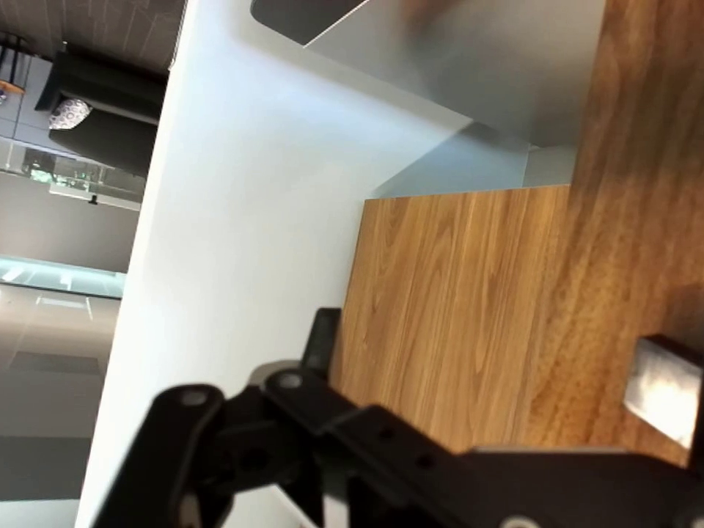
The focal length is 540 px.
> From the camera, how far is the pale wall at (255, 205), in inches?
About 33.0 in from the camera.
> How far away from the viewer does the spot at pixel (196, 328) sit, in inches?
It's about 32.3 in away.
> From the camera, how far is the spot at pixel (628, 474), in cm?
Around 8.7 cm.
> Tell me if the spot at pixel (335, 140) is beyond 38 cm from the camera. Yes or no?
Yes.
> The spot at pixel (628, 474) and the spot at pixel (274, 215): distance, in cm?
roughly 78.9 cm
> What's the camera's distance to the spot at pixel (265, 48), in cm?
Approximately 82.1 cm.
